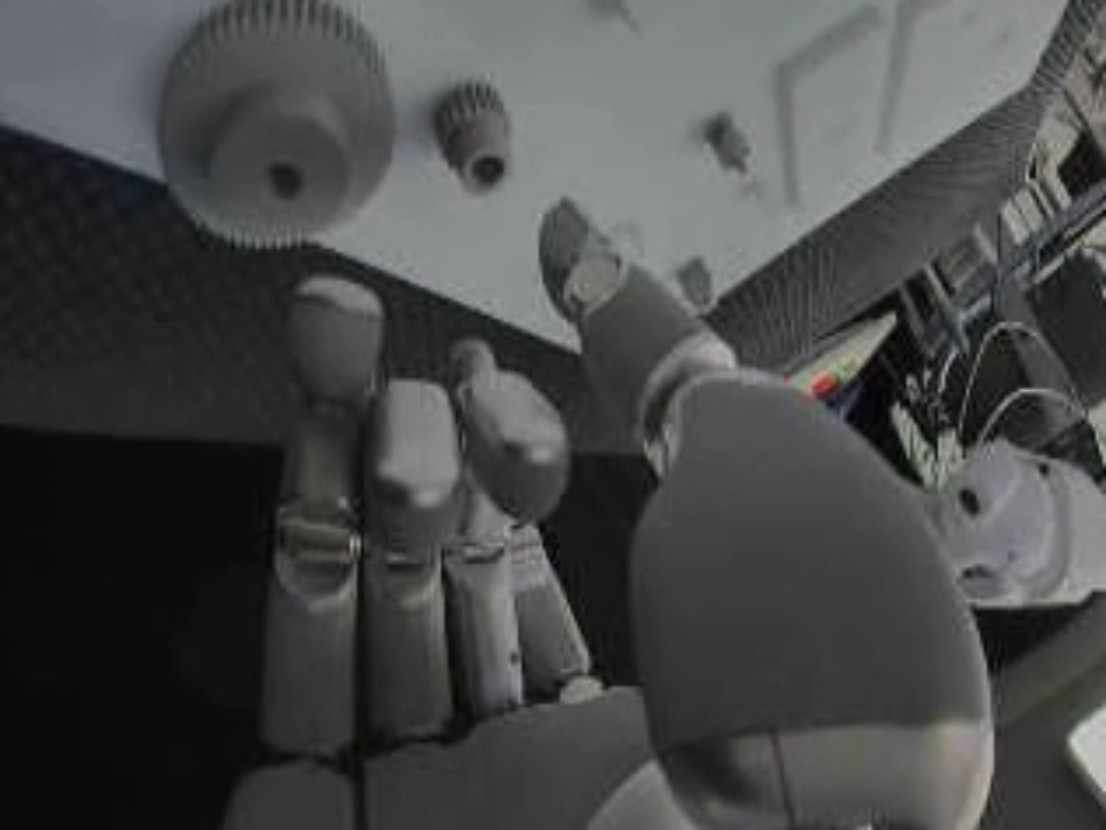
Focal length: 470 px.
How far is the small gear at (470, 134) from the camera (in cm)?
11.3
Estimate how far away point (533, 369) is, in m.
0.306
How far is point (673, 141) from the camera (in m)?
0.177
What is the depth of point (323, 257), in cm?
14.7
